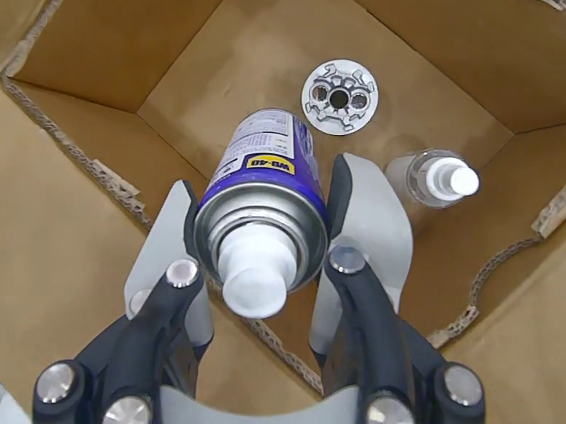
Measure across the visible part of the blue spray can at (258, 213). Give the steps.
Real span ≈ 3.9 cm
Opposite edges: (194, 227), (323, 201)
Span in pixels = √((323 − 194)² + (227 − 201)²) = 132 px
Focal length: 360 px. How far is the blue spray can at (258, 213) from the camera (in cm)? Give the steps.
Distance = focal length × real span / span in pixels = 360 × 3.9 / 132 = 10.6 cm
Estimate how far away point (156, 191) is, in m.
0.248
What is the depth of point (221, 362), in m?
0.195
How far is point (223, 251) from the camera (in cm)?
9.7
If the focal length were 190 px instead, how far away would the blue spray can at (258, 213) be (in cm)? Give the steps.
Distance = focal length × real span / span in pixels = 190 × 3.9 / 132 = 5.6 cm
